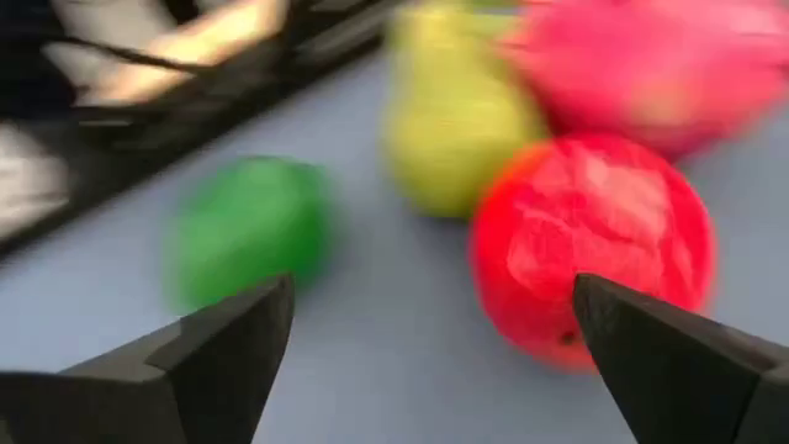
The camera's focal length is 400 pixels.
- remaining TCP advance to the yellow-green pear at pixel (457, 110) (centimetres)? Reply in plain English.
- Looking down the gripper's axis, the fingertips are behind the yellow-green pear at pixel (457, 110) by 8.3 centimetres.
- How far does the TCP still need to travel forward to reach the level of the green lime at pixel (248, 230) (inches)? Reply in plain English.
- The remaining forward travel before the fingers are even with the green lime at pixel (248, 230) is 2.5 inches.
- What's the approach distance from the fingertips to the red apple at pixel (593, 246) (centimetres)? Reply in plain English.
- The forward distance from the fingertips along the tool axis to the red apple at pixel (593, 246) is 2.0 centimetres.
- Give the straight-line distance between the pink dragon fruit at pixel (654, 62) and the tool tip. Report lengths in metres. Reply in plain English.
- Measured from the fingertips, the pink dragon fruit at pixel (654, 62) is 0.140 metres away.
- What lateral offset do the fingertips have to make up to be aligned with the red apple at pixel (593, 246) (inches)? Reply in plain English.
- In the left-right direction, the red apple at pixel (593, 246) is displaced from the claw by 2.0 inches right.
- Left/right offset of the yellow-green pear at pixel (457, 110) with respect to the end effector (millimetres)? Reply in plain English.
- The side offset from the fingertips to the yellow-green pear at pixel (457, 110) works out to 15 millimetres right.
